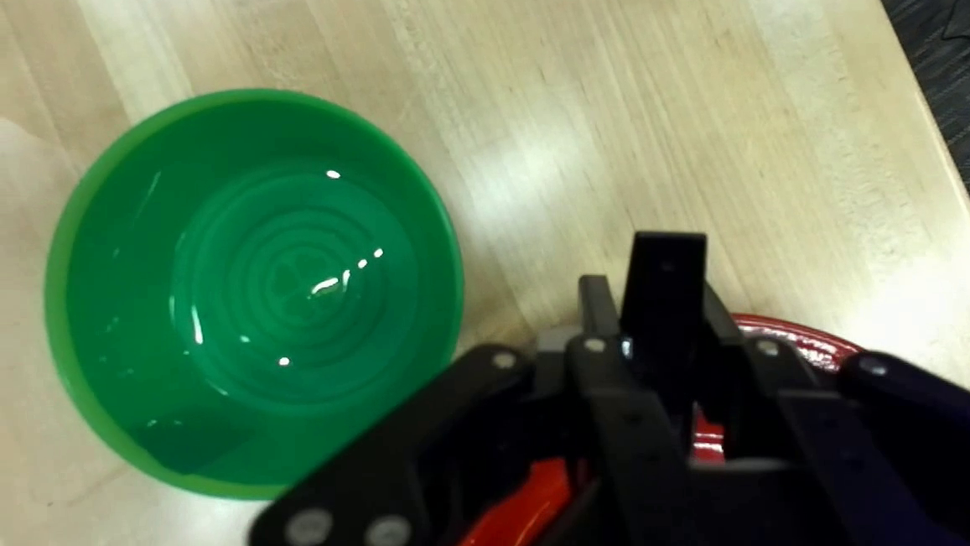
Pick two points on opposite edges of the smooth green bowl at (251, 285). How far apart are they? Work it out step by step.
Real size ≈ 12.4 cm
Edge pixels: (78, 409), (407, 156)
Size in the image = √((407 − 78)² + (409 − 156)²) = 415 px
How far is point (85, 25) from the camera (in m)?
0.239
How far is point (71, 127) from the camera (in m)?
0.238
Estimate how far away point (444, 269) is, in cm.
19.7
